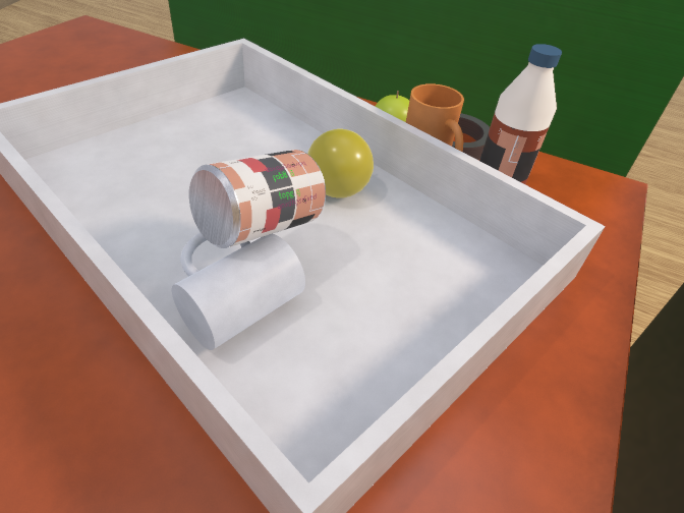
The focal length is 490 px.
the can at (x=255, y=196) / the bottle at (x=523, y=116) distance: 0.315 m
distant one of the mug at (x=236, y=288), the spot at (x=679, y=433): The spot at (x=679, y=433)
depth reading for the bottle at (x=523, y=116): 0.537 m
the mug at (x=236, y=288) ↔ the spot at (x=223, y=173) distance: 0.097 m
